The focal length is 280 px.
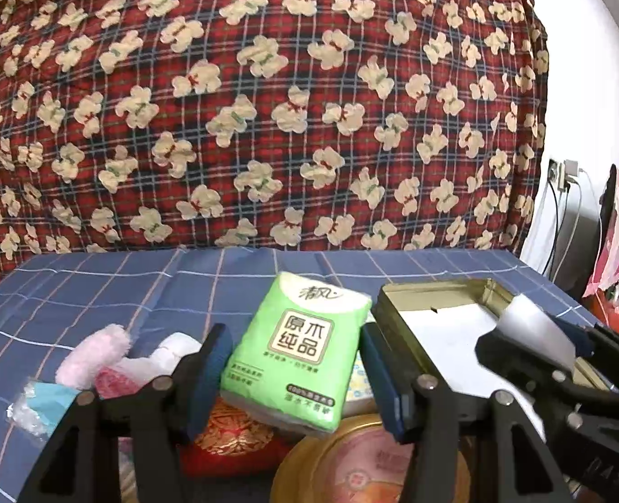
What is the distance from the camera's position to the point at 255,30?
12.59 inches

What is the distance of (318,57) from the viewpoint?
1.178 ft

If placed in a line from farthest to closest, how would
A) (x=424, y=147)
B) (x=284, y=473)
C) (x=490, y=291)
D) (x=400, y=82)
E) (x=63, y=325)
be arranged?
(x=424, y=147)
(x=400, y=82)
(x=490, y=291)
(x=63, y=325)
(x=284, y=473)

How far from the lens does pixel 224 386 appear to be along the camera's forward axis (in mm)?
91

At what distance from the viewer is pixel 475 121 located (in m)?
0.473

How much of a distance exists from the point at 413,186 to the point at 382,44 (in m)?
0.284

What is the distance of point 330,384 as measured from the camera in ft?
0.300

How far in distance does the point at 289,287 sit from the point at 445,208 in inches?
20.94

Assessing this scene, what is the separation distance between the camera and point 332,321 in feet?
0.370

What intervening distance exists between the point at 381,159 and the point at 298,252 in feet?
0.750

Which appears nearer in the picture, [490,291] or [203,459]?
[203,459]

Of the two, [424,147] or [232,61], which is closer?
[232,61]

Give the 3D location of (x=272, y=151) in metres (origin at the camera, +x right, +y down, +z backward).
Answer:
(-0.057, -0.159, -0.416)

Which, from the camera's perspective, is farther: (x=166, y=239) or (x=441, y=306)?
(x=166, y=239)

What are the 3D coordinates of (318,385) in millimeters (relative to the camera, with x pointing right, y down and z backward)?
(4, 48, -91)

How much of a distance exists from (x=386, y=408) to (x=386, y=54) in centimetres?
51.6

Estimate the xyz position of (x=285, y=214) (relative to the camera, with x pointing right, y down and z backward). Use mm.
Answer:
(-42, -63, -475)

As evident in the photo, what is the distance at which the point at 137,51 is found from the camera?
0.930 feet

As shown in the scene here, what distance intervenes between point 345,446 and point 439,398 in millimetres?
84

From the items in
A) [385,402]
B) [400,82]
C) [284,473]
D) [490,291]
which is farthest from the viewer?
[400,82]

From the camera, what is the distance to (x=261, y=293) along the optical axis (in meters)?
0.359

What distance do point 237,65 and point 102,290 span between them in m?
0.388

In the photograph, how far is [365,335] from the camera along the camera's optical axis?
0.108 metres
